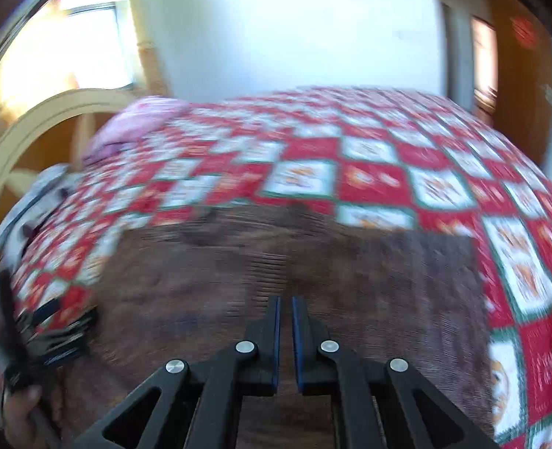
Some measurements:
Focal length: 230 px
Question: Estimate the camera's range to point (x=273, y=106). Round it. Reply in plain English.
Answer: From where the picture was taken, point (x=273, y=106) is about 29 in away.

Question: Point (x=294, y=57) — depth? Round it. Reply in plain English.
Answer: The z-distance from the camera to point (x=294, y=57) is 62 in.

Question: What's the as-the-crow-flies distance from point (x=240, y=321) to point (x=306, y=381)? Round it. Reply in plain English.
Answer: From point (x=240, y=321) to point (x=306, y=381) it is 4 in.

